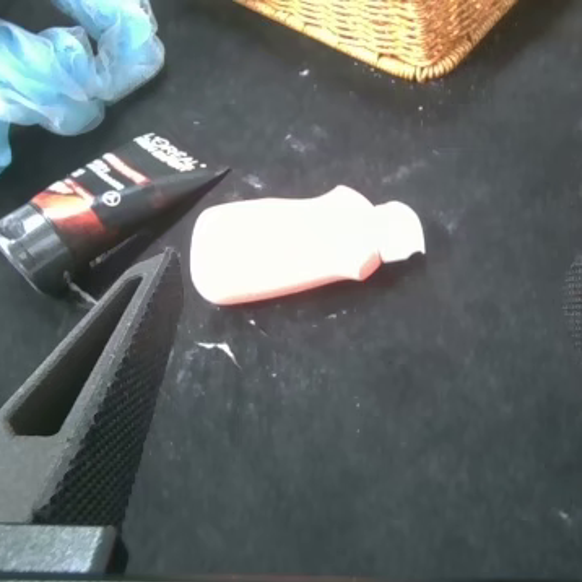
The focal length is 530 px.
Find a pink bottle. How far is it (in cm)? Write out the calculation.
Pixel: (277, 246)
Edges: (190, 260), (420, 224)
Size in the image = √((420 - 190)² + (260 - 224)²) = 233 px
True size ≈ 11.8 cm
Distance from the camera = focal length × true size / size in the image = 530 × 11.8 / 233 = 26.8 cm
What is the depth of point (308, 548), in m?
0.223
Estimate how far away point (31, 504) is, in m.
0.069
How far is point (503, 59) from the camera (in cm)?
30.7
